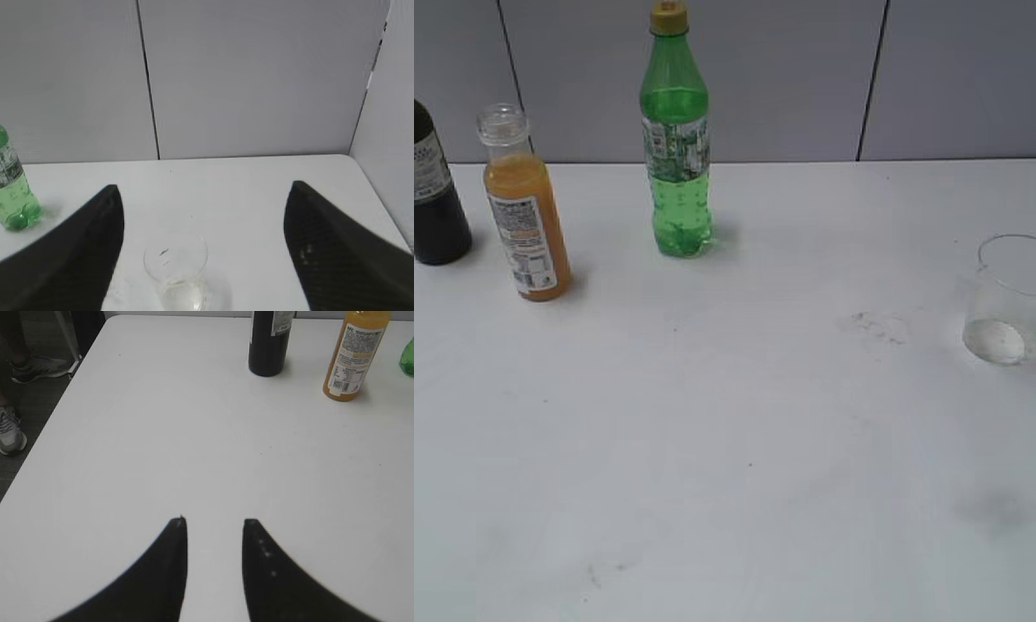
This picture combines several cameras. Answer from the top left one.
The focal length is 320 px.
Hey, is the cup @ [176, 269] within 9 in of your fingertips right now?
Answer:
Nope.
